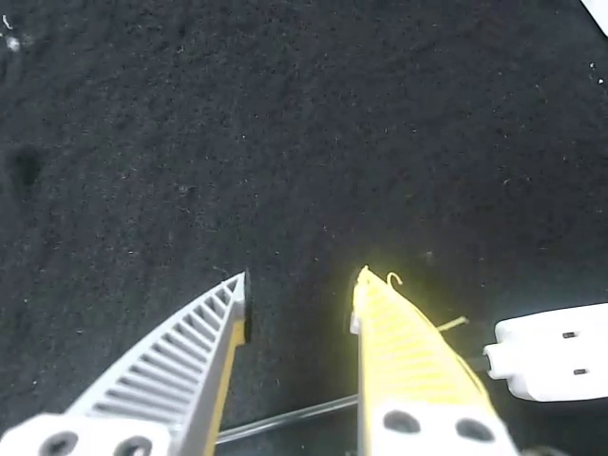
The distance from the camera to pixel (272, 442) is 153 mm.
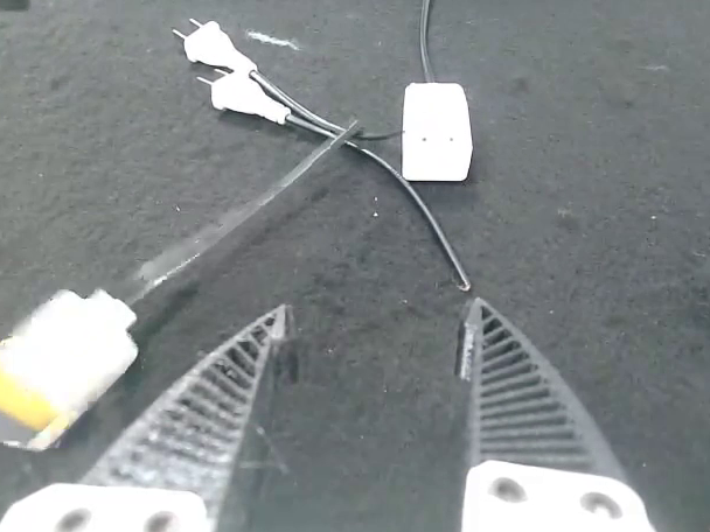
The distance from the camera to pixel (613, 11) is 309 mm.
